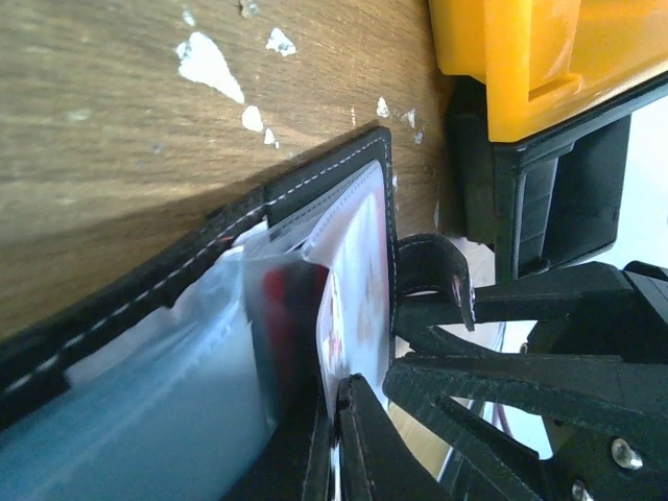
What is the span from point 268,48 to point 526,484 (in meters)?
0.14

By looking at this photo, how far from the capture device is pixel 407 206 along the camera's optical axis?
14.9 cm

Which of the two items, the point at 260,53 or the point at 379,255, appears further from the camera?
the point at 379,255

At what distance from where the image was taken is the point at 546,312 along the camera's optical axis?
141 millimetres

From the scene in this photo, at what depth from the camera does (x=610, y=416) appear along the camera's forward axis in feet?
0.32

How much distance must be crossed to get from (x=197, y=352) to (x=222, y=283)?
0.038ft

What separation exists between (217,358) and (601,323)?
13.6 cm

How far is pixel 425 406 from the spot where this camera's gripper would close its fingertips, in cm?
4.0

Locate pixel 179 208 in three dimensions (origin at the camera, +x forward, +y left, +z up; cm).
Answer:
(6.1, 2.3, 0.7)

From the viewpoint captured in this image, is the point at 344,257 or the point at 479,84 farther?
the point at 479,84

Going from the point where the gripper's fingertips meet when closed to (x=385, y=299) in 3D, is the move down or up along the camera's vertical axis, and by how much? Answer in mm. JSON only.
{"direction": "up", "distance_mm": 21}

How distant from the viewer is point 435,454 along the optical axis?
0.29 m

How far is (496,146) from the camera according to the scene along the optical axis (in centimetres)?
14.3

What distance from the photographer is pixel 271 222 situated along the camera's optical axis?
7.6 centimetres

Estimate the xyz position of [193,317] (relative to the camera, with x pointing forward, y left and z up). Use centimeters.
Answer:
(6.1, 2.1, -0.9)

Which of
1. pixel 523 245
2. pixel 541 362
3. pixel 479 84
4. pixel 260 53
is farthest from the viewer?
pixel 523 245

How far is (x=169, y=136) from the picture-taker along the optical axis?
0.06 m

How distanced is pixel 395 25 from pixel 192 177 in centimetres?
8.6

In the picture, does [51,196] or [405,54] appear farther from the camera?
[405,54]

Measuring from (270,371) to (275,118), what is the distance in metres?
0.05

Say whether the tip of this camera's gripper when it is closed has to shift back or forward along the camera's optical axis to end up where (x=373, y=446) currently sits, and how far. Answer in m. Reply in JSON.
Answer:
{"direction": "back", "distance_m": 0.034}

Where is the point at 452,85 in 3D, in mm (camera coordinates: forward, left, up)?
(175, -51, 73)

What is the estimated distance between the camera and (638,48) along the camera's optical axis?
13.1cm

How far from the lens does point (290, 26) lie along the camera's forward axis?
77 millimetres

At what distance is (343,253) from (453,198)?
137 millimetres

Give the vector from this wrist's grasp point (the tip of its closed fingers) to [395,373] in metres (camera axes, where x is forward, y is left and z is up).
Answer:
(0.025, -0.018, -0.001)

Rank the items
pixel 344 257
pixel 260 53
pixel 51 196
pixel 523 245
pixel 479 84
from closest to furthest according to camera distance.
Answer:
pixel 51 196 < pixel 260 53 < pixel 344 257 < pixel 479 84 < pixel 523 245
